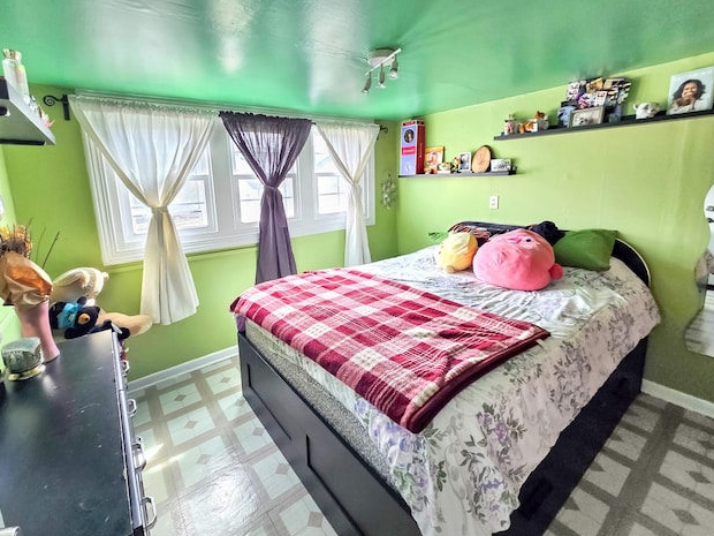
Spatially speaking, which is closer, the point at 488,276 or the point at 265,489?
the point at 265,489

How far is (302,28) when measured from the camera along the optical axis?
1498 millimetres

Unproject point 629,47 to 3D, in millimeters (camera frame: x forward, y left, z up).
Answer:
(1827, -1389, 1121)

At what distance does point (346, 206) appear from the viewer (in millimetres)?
3728

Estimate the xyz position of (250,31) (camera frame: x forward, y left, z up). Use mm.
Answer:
(1512, 444, 985)

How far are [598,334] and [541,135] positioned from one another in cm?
162

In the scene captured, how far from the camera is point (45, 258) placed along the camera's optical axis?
230cm

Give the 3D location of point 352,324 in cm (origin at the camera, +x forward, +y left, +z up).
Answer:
(171, 2, -27)

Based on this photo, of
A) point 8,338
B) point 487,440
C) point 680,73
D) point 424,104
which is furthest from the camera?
point 424,104

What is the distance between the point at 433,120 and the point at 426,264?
1587 mm

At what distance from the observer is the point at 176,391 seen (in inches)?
105

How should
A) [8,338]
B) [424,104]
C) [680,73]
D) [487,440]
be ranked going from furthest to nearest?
[424,104]
[680,73]
[8,338]
[487,440]

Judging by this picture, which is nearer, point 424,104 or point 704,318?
point 704,318

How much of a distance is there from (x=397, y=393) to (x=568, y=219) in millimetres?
2194

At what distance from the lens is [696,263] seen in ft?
7.09

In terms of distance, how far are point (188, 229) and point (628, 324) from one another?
3.00 metres

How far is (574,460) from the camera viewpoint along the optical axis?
1.63 meters

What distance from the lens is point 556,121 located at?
259 cm

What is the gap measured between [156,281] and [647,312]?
3.24m

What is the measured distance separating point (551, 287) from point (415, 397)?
56.1 inches

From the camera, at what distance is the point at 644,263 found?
7.61 ft

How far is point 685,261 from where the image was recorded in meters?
2.19

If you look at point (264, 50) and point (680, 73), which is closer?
point (264, 50)
